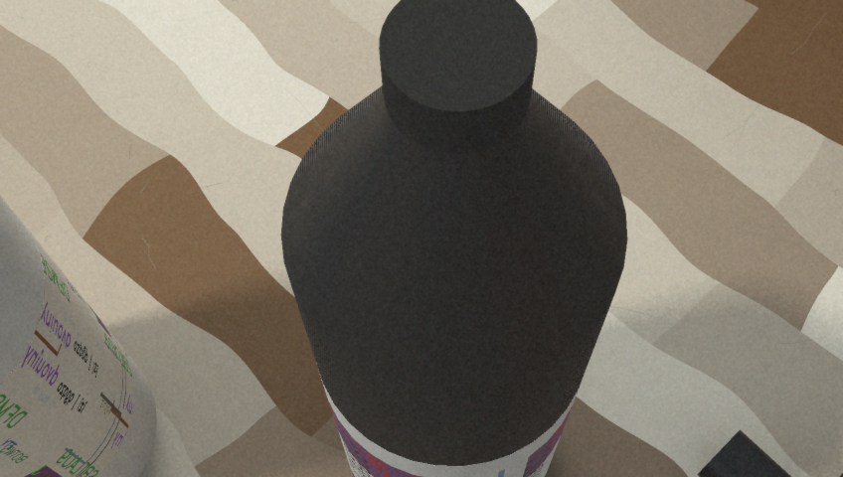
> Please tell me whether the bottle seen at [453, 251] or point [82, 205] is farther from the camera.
Point [82, 205]
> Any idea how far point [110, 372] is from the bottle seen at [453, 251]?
0.237 m
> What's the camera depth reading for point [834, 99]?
0.562 m
